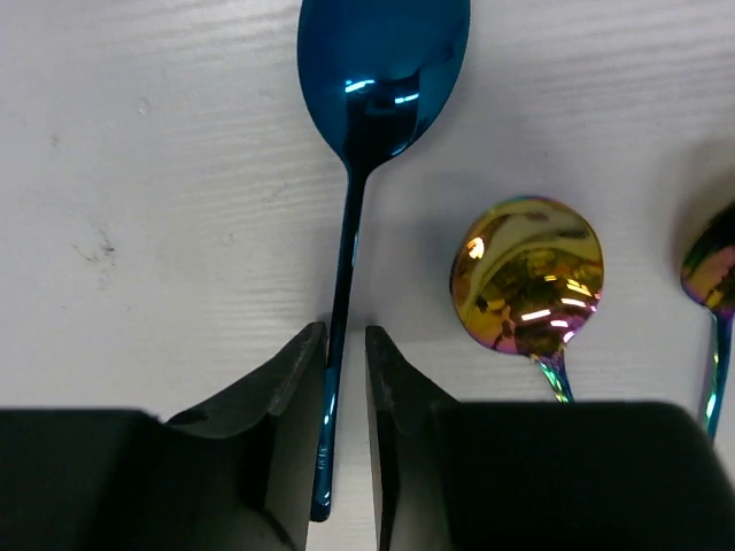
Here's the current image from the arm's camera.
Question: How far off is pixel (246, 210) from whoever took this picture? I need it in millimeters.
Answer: 135

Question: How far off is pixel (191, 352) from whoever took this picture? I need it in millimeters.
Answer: 159

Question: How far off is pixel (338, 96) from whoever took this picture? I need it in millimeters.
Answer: 107

